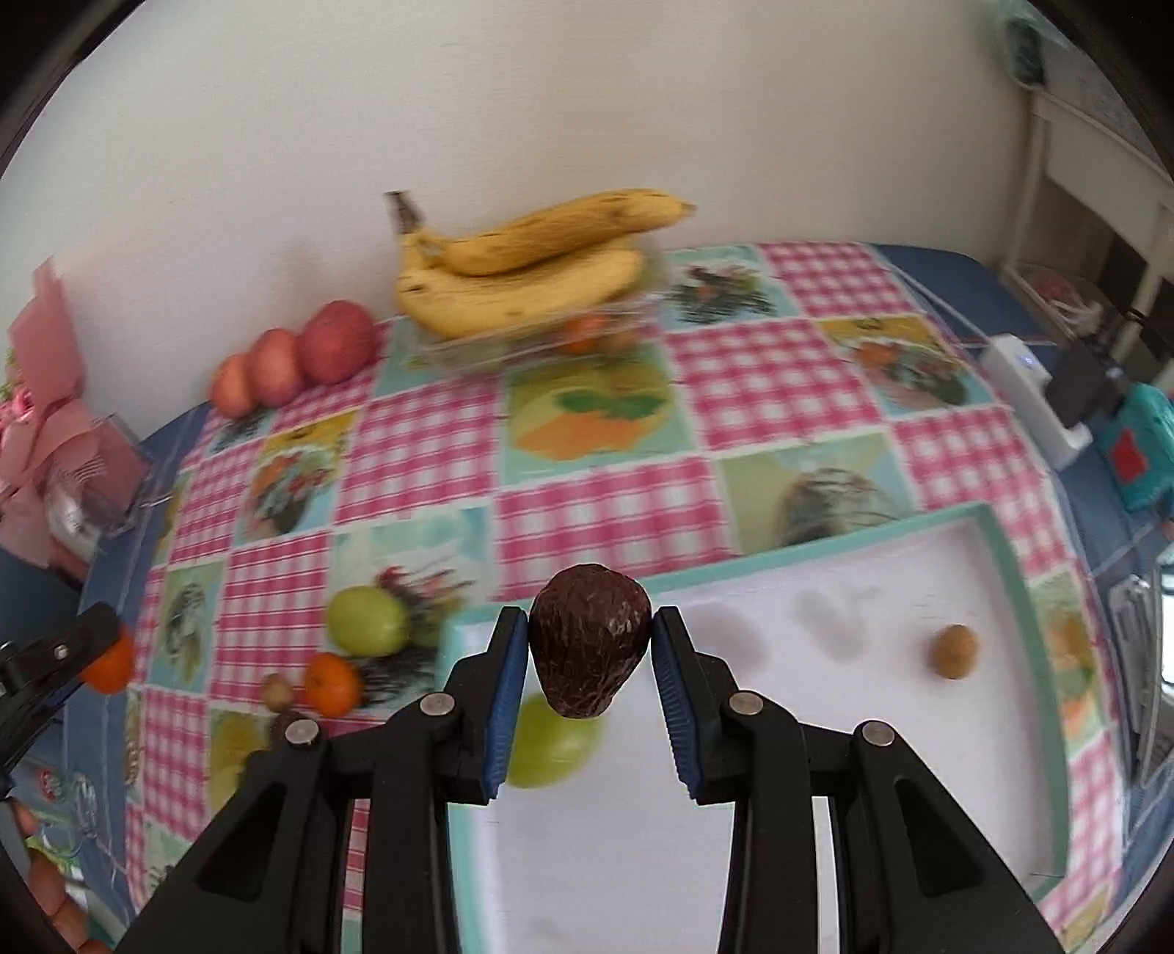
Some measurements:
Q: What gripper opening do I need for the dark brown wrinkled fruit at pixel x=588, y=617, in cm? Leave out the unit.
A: 3.3
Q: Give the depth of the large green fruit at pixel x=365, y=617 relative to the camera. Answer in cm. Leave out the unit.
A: 20.3
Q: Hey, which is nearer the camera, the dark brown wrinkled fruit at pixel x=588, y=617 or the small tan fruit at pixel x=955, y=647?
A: dark brown wrinkled fruit
